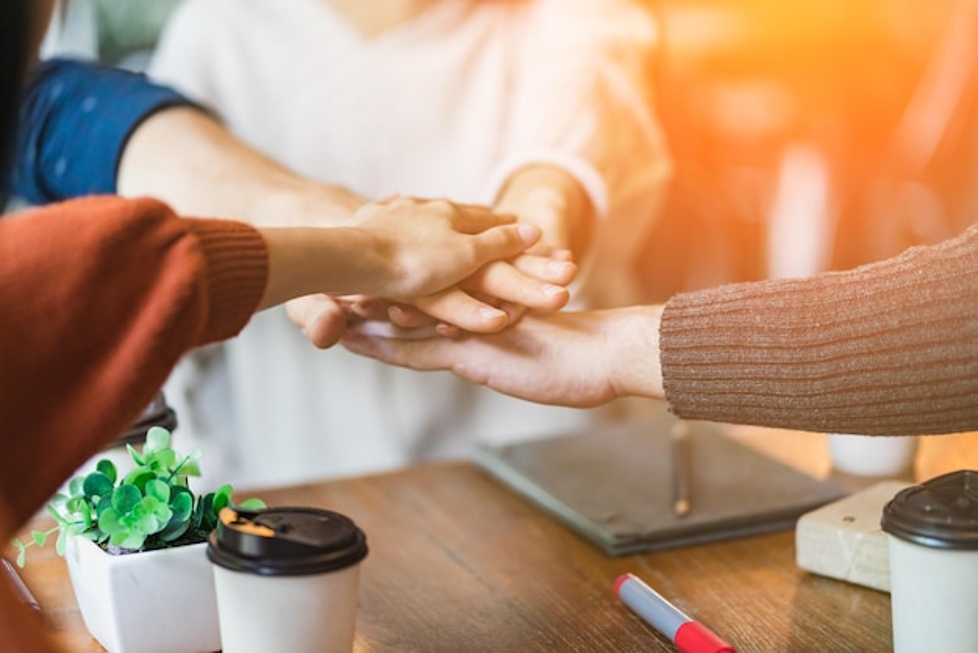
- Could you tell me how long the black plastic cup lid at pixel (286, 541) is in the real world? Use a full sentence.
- At its longest, the black plastic cup lid at pixel (286, 541) measures roughly 0.1 m.
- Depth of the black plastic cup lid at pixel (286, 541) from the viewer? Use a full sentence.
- The z-distance from the camera to the black plastic cup lid at pixel (286, 541) is 1.0 m.
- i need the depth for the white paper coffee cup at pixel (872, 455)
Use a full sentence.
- The distance between the lens and the white paper coffee cup at pixel (872, 455) is 1.4 m.
